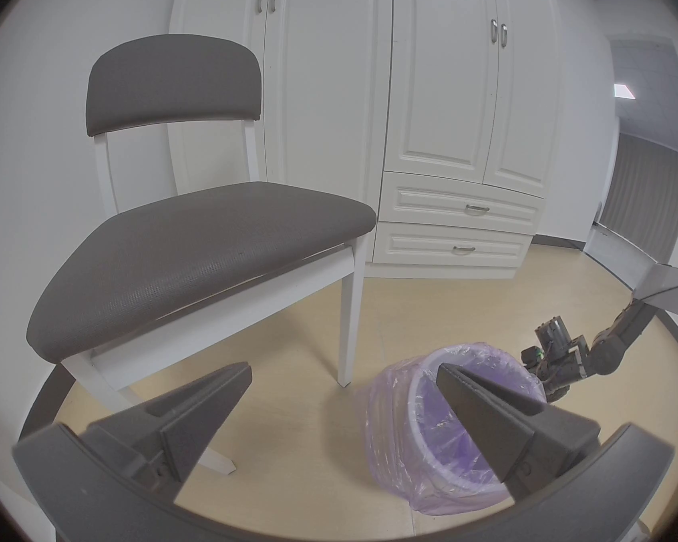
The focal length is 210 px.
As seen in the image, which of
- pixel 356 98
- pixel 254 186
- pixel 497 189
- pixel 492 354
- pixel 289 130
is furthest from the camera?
pixel 497 189

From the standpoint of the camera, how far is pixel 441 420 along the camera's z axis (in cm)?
30.2

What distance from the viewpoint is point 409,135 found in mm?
585

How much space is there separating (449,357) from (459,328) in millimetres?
434

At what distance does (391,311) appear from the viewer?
0.73m

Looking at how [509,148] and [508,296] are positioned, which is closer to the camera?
[509,148]

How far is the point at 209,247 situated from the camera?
0.15 metres

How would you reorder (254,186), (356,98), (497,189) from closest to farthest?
(254,186) < (356,98) < (497,189)

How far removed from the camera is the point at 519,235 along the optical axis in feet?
2.51

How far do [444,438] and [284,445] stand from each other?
1.046 feet

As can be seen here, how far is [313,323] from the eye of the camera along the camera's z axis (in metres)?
0.67

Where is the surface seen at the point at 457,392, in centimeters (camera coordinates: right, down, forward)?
(4.8, 5.0, 7.0)

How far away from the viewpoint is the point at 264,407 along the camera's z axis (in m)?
0.43

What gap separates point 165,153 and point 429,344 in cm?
127.8

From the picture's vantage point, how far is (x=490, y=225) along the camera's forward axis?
74.3cm

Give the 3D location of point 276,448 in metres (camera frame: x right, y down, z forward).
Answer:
(-0.132, 0.376, 0.349)

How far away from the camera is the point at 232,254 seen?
14.9cm

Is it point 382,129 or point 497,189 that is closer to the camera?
point 382,129

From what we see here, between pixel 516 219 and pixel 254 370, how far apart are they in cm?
114.4

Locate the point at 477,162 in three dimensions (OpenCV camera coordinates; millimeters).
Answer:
(513, -397, 618)

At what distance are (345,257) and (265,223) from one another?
11.9cm

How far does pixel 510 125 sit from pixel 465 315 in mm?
752

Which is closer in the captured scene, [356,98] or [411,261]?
[356,98]
